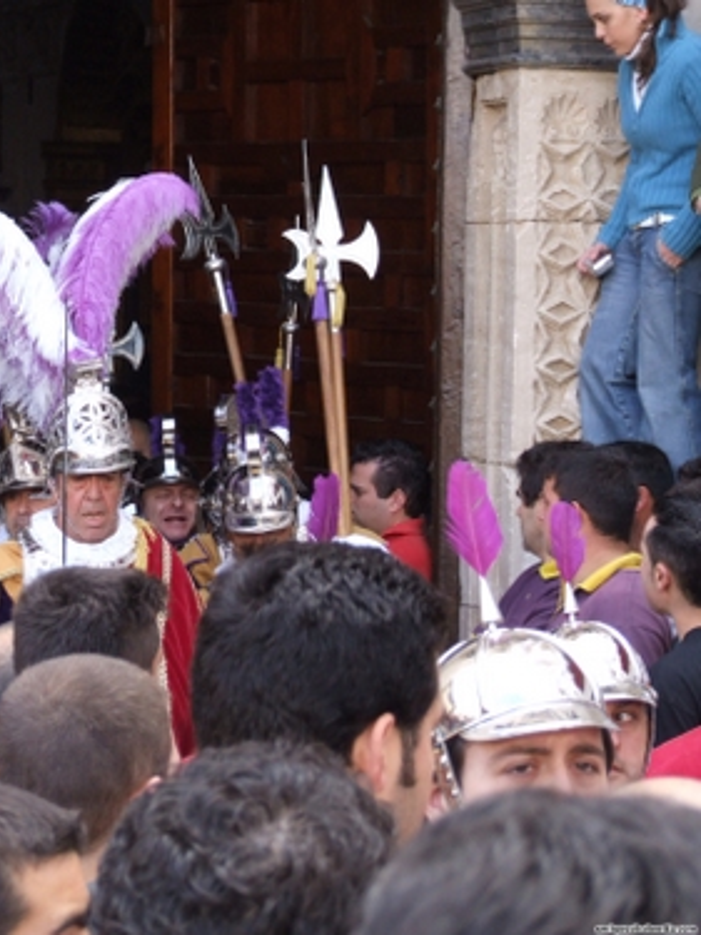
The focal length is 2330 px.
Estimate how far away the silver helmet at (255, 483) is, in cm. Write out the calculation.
Endpoints: (259, 431), (259, 535)
True size ≈ 28.6 cm
Size in the image = 535 − 431 = 104 px
Distance from the camera = focal length × true size / size in the image = 2330 × 28.6 / 104 = 640.8 cm
